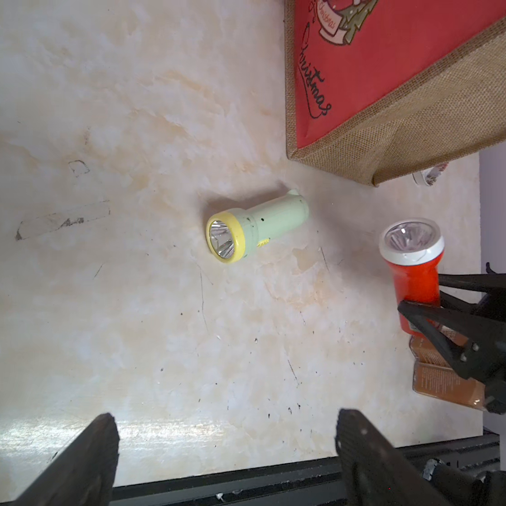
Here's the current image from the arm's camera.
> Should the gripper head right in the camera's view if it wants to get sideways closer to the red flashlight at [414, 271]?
yes
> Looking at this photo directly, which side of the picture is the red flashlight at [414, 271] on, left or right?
right
